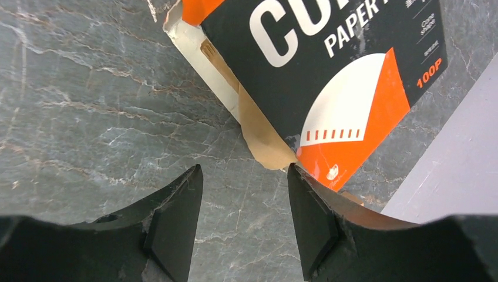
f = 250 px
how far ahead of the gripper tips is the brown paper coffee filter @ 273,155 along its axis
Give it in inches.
About 1.1 in.
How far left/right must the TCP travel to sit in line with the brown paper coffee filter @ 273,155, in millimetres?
21 mm to the right, more or less.
